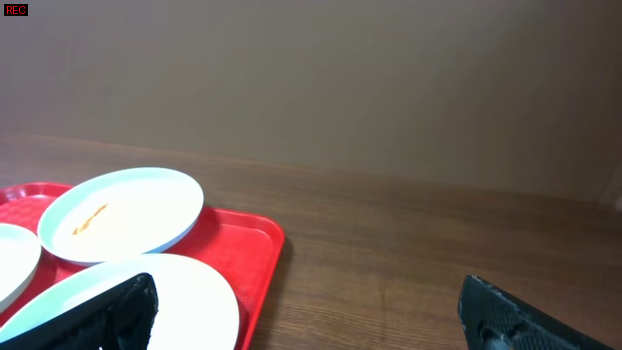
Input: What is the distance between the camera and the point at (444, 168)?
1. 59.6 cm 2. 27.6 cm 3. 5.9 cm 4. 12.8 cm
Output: 1
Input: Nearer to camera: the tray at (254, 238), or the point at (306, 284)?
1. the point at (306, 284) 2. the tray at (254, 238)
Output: 1
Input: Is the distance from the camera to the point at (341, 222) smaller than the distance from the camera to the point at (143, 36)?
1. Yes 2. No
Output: 1
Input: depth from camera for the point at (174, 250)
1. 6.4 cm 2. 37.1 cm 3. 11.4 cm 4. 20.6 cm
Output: 2
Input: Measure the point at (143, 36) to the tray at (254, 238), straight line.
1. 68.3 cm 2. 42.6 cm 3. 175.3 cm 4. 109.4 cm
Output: 2
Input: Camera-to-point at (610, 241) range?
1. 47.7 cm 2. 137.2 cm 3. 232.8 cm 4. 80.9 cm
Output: 1
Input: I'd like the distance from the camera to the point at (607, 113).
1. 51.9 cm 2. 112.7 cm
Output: 1
